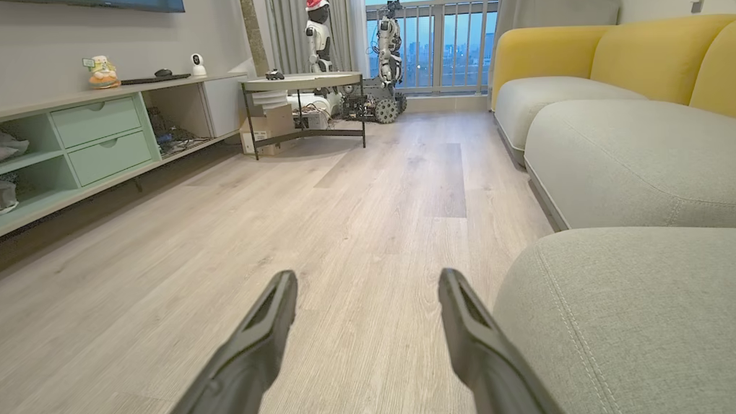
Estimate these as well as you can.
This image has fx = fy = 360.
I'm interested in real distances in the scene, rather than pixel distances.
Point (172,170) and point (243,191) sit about 76.7 centimetres from each other.
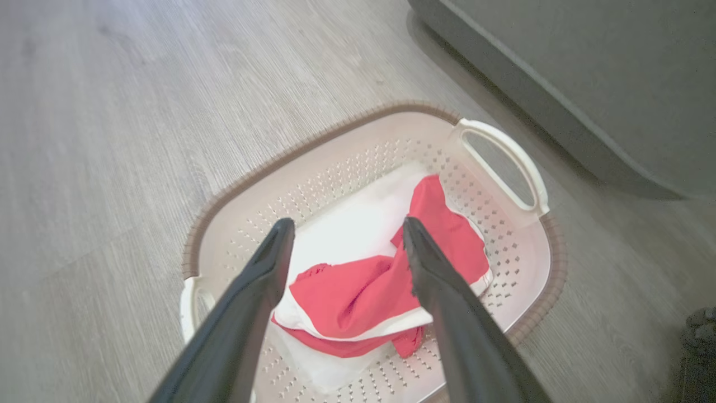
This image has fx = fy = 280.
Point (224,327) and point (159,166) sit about 46.0 centimetres from each other.
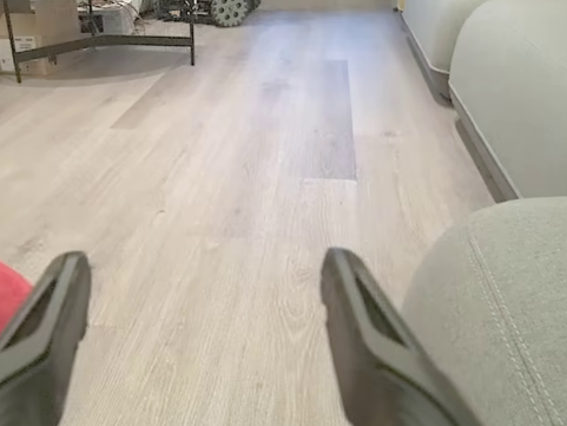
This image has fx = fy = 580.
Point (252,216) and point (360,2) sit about 275.4 centimetres from each other.
